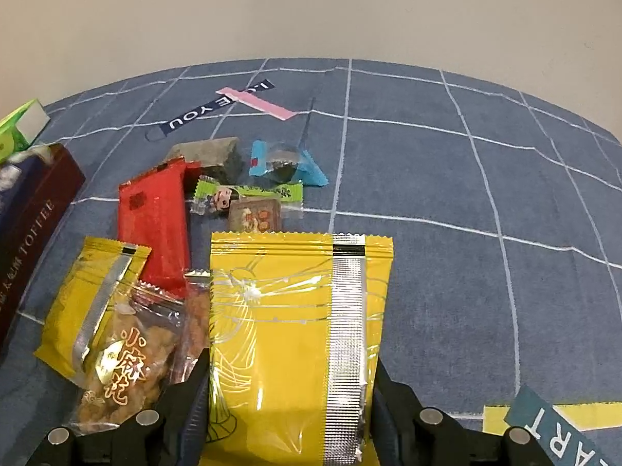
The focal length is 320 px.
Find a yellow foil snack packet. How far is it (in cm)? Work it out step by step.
Position in the image: (296, 304)
Edges: (210, 358), (376, 364)
Apparent span = sqrt((376 - 210)^2 + (364 - 358)^2) = 166 px
Real span: about 5.7 cm
Depth = focal length * real span / apparent span = 320 * 5.7 / 166 = 11.0 cm
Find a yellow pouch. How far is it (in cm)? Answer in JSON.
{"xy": [105, 265], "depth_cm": 18.7}
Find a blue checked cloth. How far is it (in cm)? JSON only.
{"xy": [536, 269], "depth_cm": 17.5}
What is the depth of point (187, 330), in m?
0.166
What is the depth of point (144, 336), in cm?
15.7
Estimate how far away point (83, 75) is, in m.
0.430
